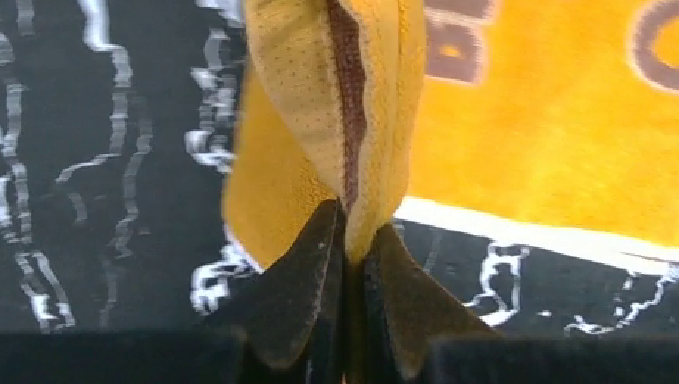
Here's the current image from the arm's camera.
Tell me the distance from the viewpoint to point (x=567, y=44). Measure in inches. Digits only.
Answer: 9.1
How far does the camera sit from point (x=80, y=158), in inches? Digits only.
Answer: 11.4
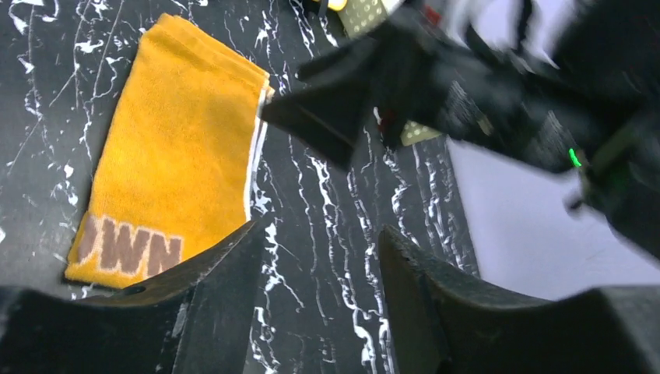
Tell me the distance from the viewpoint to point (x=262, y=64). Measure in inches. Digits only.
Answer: 16.2
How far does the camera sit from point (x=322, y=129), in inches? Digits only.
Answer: 8.6
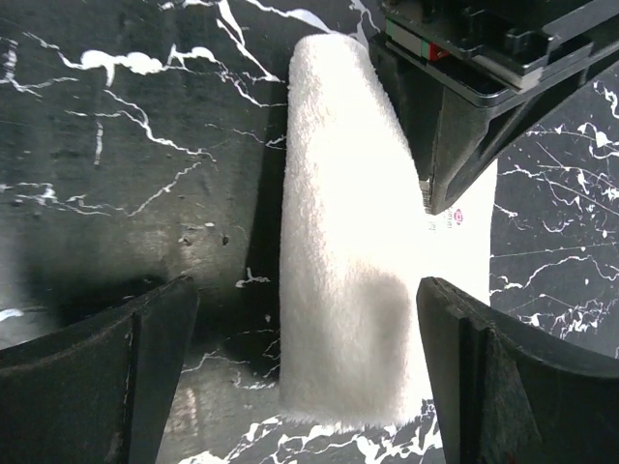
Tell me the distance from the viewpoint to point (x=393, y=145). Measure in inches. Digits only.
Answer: 7.0
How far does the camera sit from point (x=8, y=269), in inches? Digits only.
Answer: 5.9
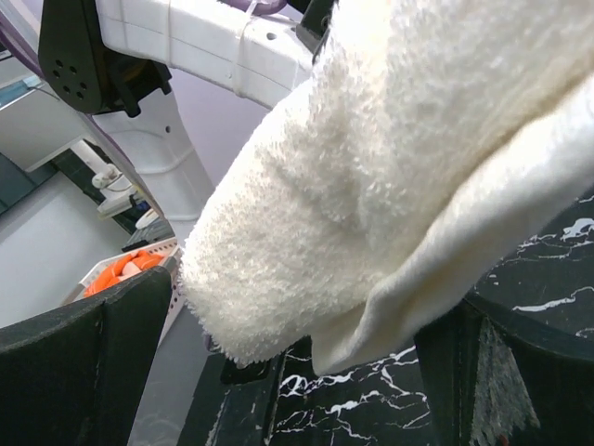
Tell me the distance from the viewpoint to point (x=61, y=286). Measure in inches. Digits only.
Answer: 93.6
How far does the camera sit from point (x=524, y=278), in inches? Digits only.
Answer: 15.8
